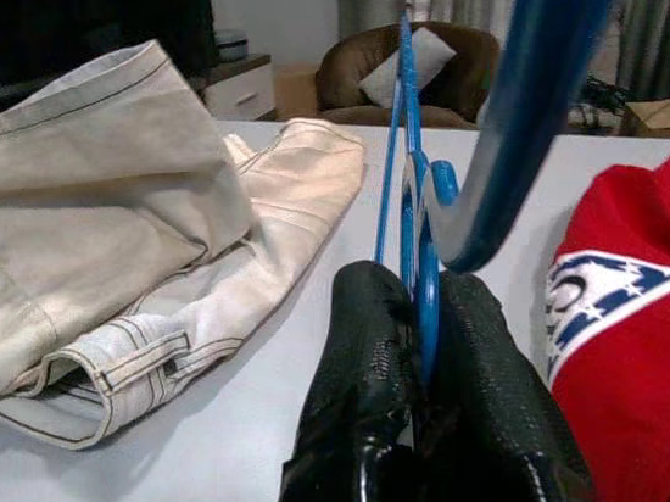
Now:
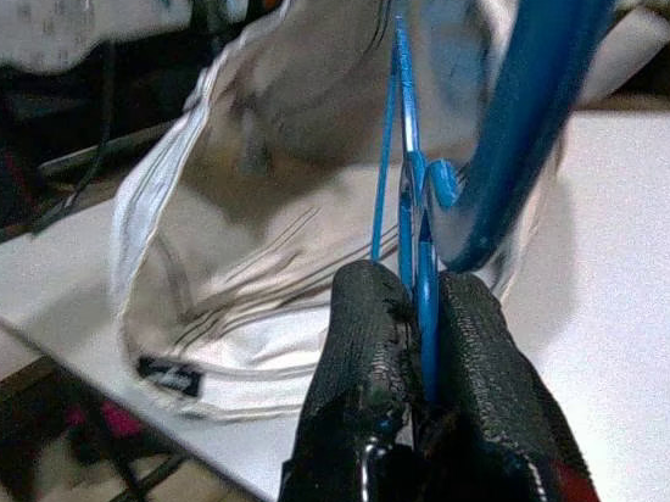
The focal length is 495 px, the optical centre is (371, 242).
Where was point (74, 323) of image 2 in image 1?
out of view
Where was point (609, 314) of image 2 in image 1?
hidden
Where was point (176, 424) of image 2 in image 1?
out of view
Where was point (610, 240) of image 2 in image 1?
hidden
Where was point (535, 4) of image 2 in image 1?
on the gripper
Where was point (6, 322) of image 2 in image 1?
out of view
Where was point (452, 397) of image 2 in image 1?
on the gripper
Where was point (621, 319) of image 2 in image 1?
hidden
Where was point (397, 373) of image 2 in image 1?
on the gripper
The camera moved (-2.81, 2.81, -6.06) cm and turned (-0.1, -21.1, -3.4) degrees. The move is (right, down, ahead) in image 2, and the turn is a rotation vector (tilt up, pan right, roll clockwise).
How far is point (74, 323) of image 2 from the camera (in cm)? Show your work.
Same point in image 1: out of view, so can't triangulate
Depth by eye ≈ 41.0 cm
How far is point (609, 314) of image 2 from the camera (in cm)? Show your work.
Same point in image 1: hidden, so can't triangulate
Depth by eye ≈ 32.7 cm
